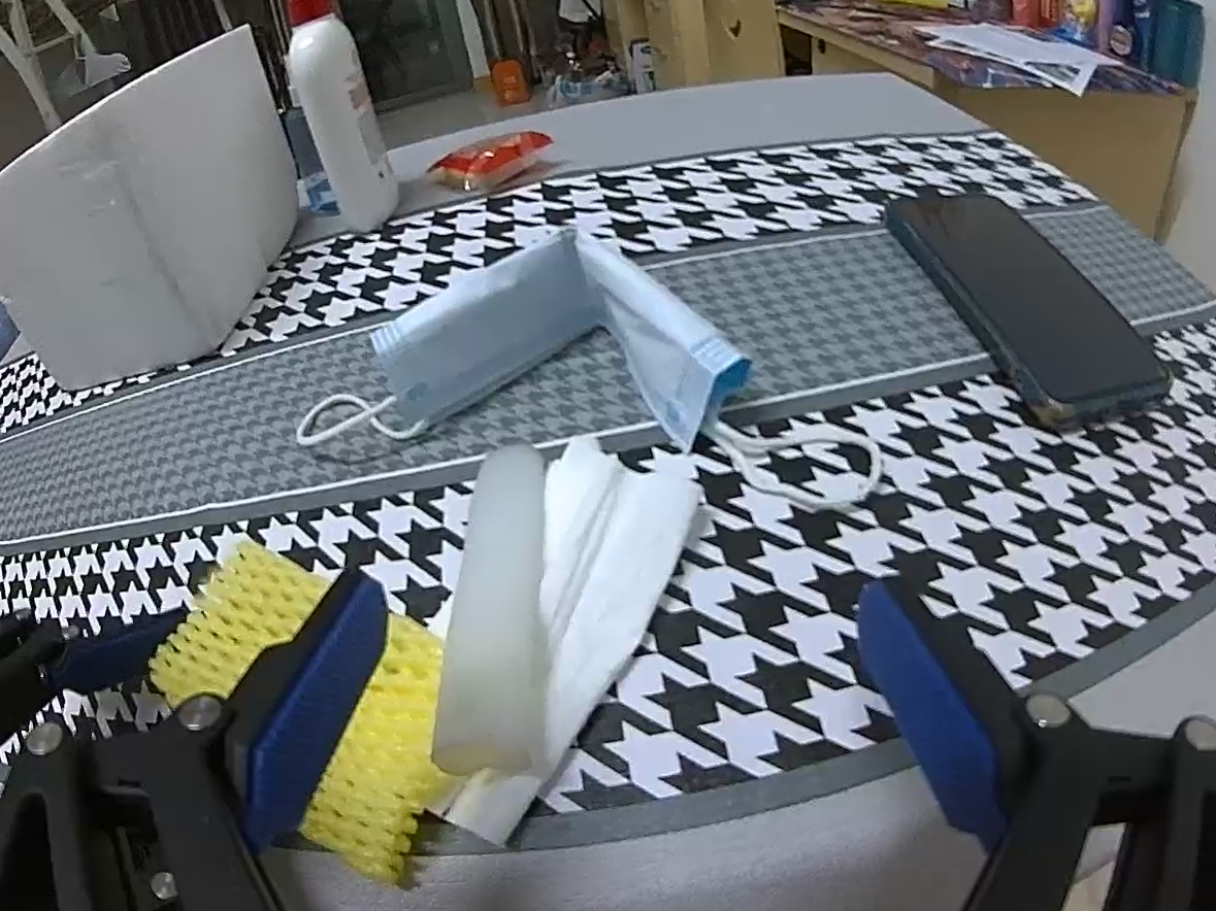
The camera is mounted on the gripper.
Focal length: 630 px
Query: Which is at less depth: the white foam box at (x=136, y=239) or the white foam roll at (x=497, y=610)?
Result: the white foam roll
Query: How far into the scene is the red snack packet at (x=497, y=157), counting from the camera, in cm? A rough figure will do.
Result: approximately 38 centimeters
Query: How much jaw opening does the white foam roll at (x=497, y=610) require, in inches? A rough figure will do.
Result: approximately 1 inch
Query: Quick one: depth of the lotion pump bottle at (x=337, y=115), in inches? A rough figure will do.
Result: approximately 13 inches
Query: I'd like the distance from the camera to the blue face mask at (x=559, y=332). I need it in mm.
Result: approximately 252 millimeters
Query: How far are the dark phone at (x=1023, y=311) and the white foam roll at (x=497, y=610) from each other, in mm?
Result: approximately 227 millimeters
